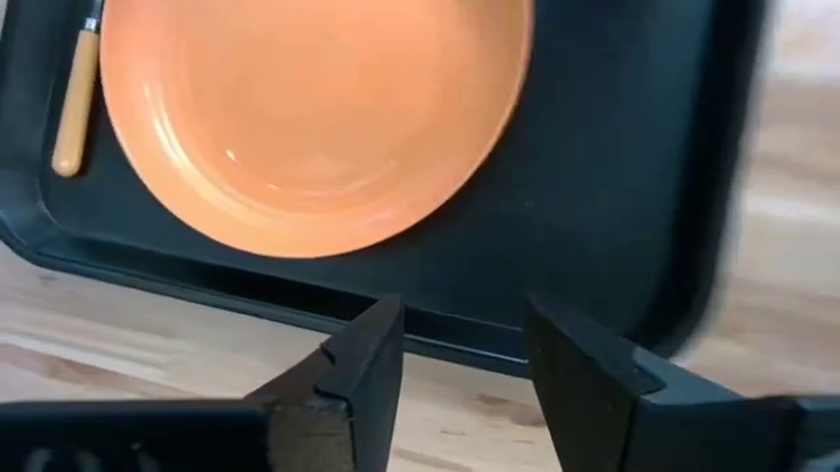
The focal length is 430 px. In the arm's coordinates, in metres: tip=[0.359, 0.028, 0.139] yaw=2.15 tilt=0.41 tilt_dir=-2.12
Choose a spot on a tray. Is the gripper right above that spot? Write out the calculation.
Tray: at (584, 218)
Spot straight below the gripper: (492, 270)
Error right in the image ≈ 0.053 m
Error up in the image ≈ 0.031 m
Image right, in the arm's axes = (cos(yaw), sin(yaw)) = (cos(2.15), sin(2.15)) = (-0.547, 0.837)
Image up, in the arm's axes = (-sin(yaw), cos(yaw)) = (-0.837, -0.547)
Move = error right * image right + error up * image up = 0.053 * (-0.547, 0.837) + 0.031 * (-0.837, -0.547) = (-0.055, 0.027) m
New position = tip + move = (0.359, 0.028) + (-0.055, 0.027) = (0.304, 0.055) m
Distance to move = sqrt((-0.055)^2 + 0.027^2) = 0.061 m
Lined up (within 0.02 m)? 0.061 >= 0.02, so no
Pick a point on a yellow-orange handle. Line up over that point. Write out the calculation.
Yellow-orange handle: at (68, 150)
Spot straight below the gripper: (492, 270)
Error right in the image ≈ -0.283 m
Error up in the image ≈ 0.079 m
Image right, in the arm's axes = (cos(yaw), sin(yaw)) = (cos(2.15), sin(2.15)) = (-0.547, 0.837)
Image up, in the arm's axes = (-sin(yaw), cos(yaw)) = (-0.837, -0.547)
Move = error right * image right + error up * image up = -0.283 * (-0.547, 0.837) + 0.079 * (-0.837, -0.547) = (0.089, -0.280) m
New position = tip + move = (0.359, 0.028) + (0.089, -0.280) = (0.448, -0.252) m
Distance to move = sqrt(0.089^2 + (-0.280)^2) = 0.294 m
Lined up already (within 0.02 m)? 0.294 >= 0.02, so no
